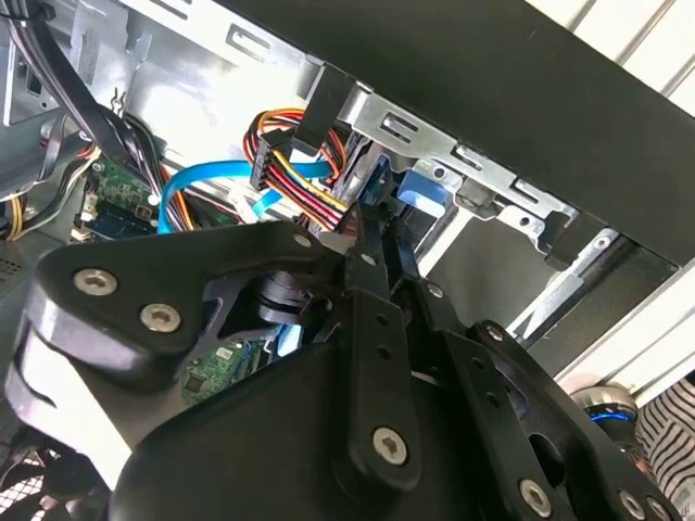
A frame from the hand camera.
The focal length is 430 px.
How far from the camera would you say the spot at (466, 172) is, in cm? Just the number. 13.1
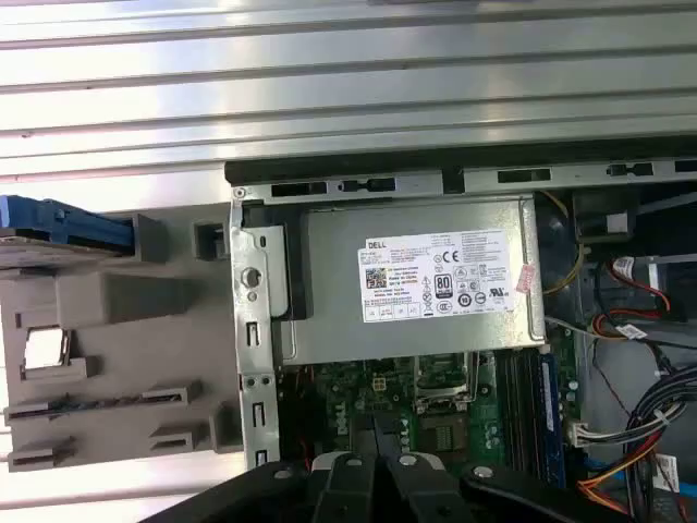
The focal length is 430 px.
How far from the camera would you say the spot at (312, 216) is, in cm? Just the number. 21.9
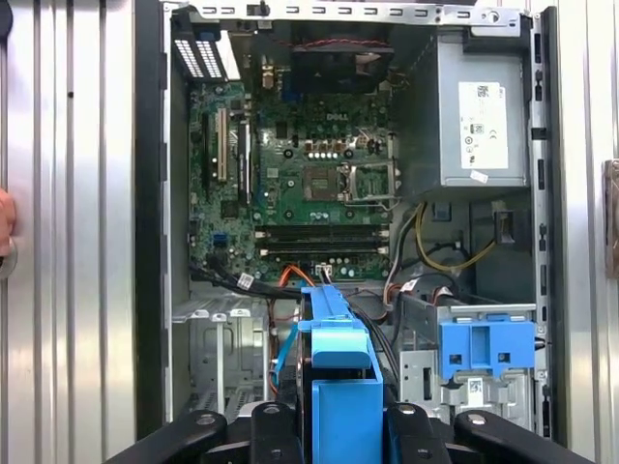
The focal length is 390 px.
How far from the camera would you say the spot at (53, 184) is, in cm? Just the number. 47.3
